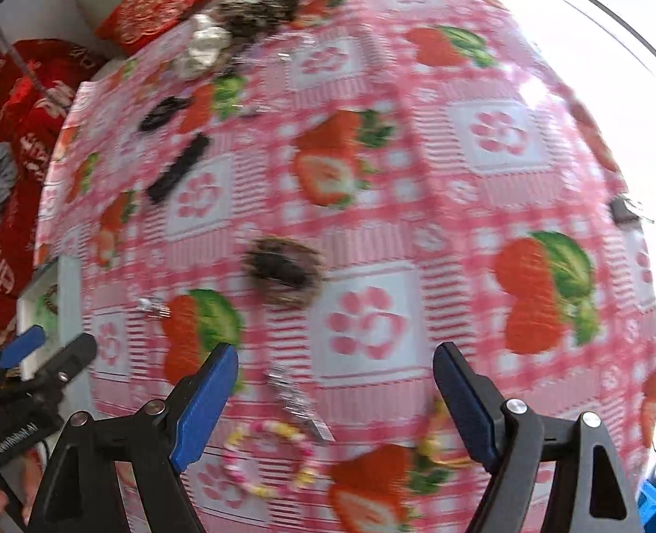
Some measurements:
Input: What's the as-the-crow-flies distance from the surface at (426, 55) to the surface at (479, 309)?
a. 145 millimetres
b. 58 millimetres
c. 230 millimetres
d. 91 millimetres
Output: c
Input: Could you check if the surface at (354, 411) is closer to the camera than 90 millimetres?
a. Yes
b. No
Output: b
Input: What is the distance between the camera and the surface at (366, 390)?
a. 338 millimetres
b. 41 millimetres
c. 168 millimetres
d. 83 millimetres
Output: c
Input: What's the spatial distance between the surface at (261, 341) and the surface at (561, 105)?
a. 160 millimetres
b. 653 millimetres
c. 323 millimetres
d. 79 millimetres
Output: c
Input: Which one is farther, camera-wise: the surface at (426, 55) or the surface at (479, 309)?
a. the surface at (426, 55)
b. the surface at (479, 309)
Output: a
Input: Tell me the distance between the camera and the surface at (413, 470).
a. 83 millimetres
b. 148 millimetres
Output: b
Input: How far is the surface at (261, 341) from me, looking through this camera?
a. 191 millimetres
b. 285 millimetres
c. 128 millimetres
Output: a
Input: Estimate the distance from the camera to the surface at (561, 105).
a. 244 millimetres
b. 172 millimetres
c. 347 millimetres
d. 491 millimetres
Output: b
